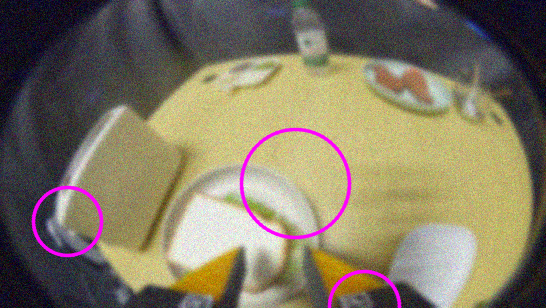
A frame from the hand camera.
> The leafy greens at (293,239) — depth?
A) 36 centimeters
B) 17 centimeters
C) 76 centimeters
B) 17 centimeters
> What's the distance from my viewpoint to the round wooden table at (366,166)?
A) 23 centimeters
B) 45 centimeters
A) 23 centimeters
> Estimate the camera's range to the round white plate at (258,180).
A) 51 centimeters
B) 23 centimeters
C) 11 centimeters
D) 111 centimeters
B) 23 centimeters
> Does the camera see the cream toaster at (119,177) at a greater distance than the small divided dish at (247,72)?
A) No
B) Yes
A) No
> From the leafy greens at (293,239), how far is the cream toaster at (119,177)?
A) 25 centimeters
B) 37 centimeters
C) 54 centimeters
A) 25 centimeters
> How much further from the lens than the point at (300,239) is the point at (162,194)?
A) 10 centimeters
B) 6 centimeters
A) 10 centimeters
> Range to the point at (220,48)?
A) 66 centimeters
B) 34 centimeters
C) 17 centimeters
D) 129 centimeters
A) 66 centimeters
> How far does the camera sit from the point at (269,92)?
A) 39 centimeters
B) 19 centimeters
A) 39 centimeters
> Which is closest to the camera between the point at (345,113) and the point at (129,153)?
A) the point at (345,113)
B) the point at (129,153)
B) the point at (129,153)
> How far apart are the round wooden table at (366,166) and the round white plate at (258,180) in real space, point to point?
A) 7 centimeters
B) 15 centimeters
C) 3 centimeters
B) 15 centimeters
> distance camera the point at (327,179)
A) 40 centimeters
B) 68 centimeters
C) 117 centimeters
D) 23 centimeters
D) 23 centimeters
